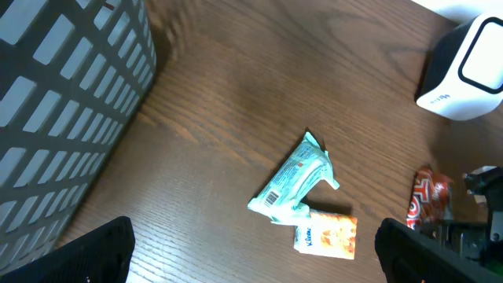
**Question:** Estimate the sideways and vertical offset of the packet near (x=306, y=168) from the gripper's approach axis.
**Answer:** It's 6.7 centimeters to the right and 9.6 centimeters down in the gripper's frame.

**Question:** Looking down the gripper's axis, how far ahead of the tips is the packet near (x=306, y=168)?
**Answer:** About 19.8 centimeters.

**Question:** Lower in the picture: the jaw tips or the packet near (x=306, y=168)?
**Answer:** In the picture, the jaw tips appear lower than the packet near (x=306, y=168).

